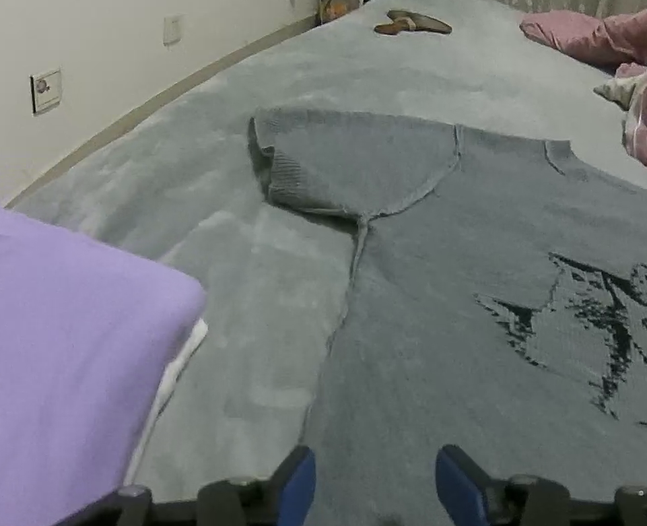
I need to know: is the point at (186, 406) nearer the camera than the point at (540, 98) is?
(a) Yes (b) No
a

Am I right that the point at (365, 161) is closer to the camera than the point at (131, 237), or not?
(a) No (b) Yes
a

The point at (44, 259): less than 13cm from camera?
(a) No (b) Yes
a

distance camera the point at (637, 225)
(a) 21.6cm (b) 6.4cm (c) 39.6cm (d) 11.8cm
c

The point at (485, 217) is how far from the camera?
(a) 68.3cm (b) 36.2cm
b

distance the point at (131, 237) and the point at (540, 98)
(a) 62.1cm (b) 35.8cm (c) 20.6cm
a

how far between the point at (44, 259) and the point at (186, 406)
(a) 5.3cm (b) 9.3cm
b

